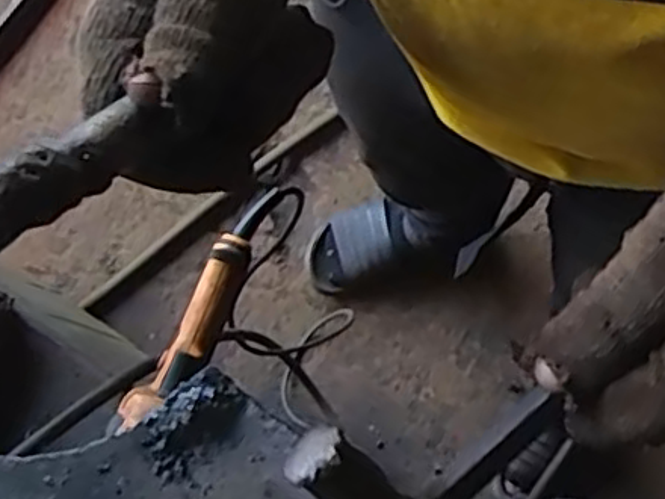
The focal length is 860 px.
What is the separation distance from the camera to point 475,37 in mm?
288

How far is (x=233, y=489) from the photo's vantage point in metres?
0.337

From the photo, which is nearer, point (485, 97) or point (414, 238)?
point (485, 97)

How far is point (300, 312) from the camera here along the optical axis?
1.212 metres

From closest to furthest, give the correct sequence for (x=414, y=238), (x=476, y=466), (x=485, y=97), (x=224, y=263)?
(x=476, y=466) < (x=485, y=97) < (x=224, y=263) < (x=414, y=238)

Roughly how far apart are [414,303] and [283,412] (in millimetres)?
238

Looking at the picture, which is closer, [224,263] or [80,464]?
[80,464]

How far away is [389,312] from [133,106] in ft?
3.143

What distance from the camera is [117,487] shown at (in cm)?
33.8

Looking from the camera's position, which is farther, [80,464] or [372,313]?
[372,313]

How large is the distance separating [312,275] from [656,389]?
36.68 inches

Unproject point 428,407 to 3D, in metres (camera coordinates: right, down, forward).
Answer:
(0.130, 0.214, 1.165)

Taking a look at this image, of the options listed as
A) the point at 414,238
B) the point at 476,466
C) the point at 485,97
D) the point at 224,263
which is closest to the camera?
the point at 476,466

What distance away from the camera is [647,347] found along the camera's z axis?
0.887 ft

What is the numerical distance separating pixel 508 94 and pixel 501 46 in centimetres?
2.8

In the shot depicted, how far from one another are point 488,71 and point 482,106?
1.32 inches

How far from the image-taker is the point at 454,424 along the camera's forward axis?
45.56 inches

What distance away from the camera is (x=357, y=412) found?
3.795 ft

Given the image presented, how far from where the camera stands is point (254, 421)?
340 millimetres

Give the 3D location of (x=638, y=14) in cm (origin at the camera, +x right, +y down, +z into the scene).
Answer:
(8.7, -6.7, 24.2)

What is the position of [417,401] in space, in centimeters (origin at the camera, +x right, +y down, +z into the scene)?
(11.6, 20.7, 116.6)

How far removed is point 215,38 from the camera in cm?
27.2

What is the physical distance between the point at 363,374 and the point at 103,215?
43.0 centimetres
